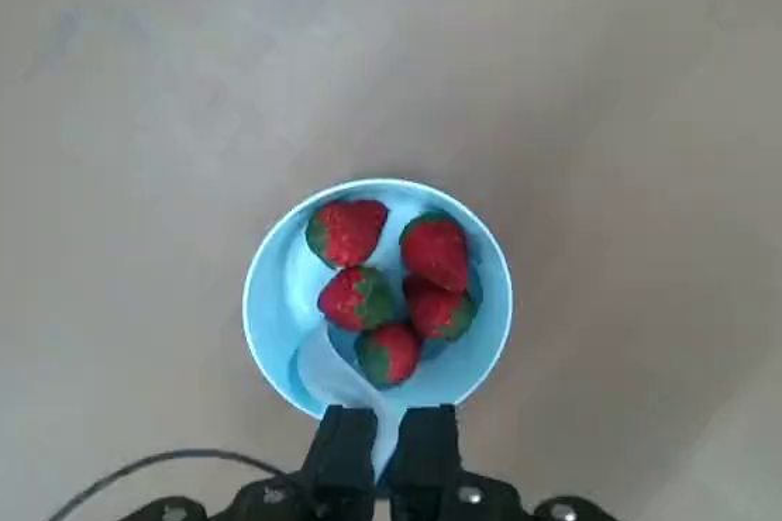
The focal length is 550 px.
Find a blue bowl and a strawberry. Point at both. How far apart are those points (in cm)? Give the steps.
Blue bowl: pixel (288, 278), depth ~ 26.7 cm
Strawberry: pixel (344, 228), depth ~ 24.5 cm
Difference in the image plane ~ 3.8 cm
Depth difference = 26.7 - 24.5 = 2.2 cm
Straight-line distance = sqrt(difference in the image plane**2 + depth difference**2) = sqrt(3.8**2 + 2.2**2) = 4.4 cm
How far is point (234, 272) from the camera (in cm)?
27.7
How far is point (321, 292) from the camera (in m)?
0.258
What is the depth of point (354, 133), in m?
0.268
